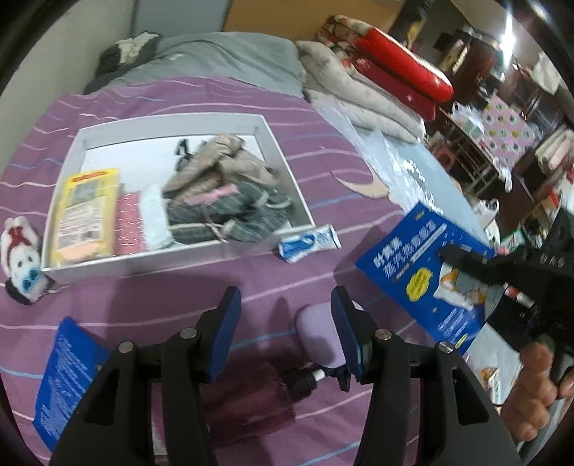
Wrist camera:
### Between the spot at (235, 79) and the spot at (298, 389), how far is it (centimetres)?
53.0 centimetres

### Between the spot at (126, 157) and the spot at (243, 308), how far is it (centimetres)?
23.2 centimetres

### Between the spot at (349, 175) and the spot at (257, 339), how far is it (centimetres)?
24.9 centimetres

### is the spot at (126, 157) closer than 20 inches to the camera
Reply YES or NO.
YES

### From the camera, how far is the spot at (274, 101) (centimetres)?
35.8 centimetres

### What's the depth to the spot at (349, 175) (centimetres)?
30.1 centimetres

